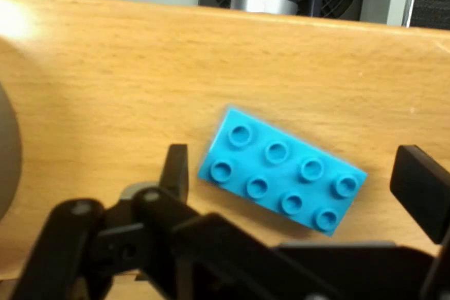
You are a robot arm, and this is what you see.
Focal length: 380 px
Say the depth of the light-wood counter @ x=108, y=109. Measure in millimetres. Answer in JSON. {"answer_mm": 164}
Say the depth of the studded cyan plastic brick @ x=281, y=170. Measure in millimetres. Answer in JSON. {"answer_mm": 164}
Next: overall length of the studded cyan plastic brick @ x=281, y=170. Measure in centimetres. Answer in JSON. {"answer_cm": 6.7}
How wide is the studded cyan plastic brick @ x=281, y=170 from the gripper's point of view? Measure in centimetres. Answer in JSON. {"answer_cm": 3.3}
